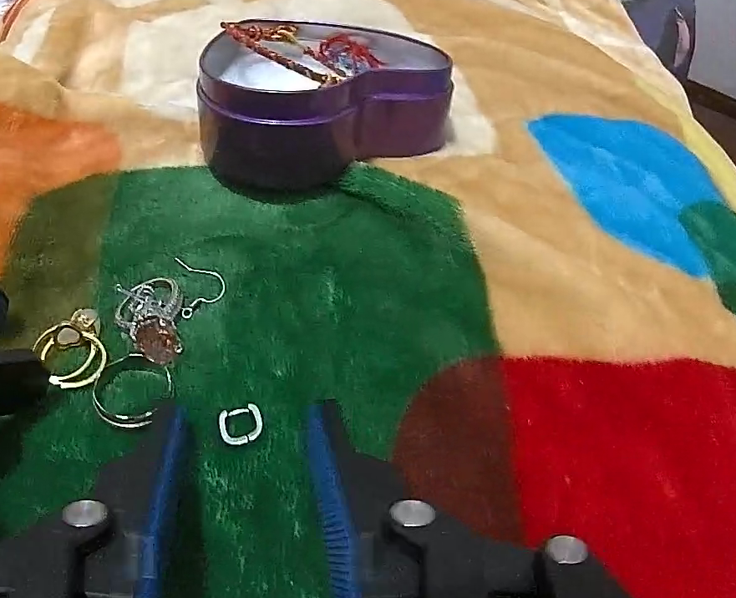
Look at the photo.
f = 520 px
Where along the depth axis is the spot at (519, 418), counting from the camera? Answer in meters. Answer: 0.125 m
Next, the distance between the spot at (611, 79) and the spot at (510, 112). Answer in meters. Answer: 0.085 m
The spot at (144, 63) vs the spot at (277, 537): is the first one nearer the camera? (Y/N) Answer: N
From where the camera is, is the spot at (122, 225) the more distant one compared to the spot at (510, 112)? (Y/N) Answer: N
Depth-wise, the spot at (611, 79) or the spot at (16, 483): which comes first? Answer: The spot at (16, 483)
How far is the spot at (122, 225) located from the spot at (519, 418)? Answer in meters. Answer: 0.137 m
